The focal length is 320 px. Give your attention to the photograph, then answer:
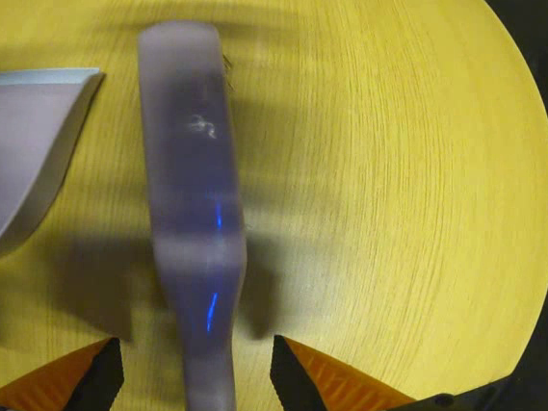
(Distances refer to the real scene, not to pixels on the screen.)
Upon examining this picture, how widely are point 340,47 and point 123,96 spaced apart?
12.8cm

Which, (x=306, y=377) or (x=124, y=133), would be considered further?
(x=124, y=133)

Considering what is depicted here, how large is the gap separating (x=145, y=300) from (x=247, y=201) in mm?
75

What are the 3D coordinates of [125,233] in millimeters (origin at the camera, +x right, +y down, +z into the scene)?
(-70, 14, 139)

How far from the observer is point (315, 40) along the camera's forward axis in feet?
0.547

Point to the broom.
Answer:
(192, 166)

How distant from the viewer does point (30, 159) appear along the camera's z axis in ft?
0.418

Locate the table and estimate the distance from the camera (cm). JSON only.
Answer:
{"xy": [372, 172], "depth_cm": 16.9}

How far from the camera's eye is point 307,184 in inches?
6.32

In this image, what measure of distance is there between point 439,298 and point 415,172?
0.088 m

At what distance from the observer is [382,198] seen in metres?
0.170

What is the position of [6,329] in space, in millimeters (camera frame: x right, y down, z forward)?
(-149, 77, 119)

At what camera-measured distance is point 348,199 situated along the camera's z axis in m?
0.165

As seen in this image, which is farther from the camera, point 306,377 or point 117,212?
point 117,212

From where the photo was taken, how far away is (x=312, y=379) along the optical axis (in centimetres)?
9.8

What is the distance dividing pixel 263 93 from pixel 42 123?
0.116m

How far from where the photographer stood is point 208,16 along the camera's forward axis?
0.152m

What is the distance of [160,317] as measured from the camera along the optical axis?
0.141m
